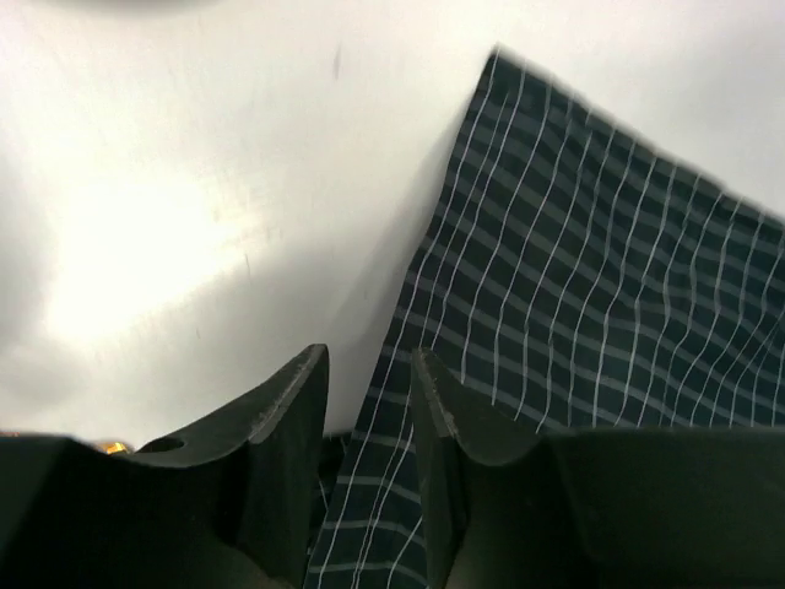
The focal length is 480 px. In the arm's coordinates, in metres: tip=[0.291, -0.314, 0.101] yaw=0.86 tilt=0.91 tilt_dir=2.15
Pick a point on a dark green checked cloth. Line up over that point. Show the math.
Dark green checked cloth: pixel (590, 282)
Spot straight below the gripper: (316, 334)
Error right in the image ≈ 0.149 m
Error up in the image ≈ 0.026 m
Image right, in the arm's axes = (cos(yaw), sin(yaw)) = (cos(0.86), sin(0.86)) = (0.652, 0.758)
Image up, in the arm's axes = (-sin(yaw), cos(yaw)) = (-0.758, 0.652)
Move = error right × image right + error up × image up = 0.149 × (0.652, 0.758) + 0.026 × (-0.758, 0.652) = (0.077, 0.130) m
Goal = tip + move = (0.291, -0.314) + (0.077, 0.130) = (0.368, -0.184) m
Distance to move = √(0.077² + 0.130²) = 0.151 m
Lined up already (within 0.02 m)? 0.151 ≥ 0.02, so no
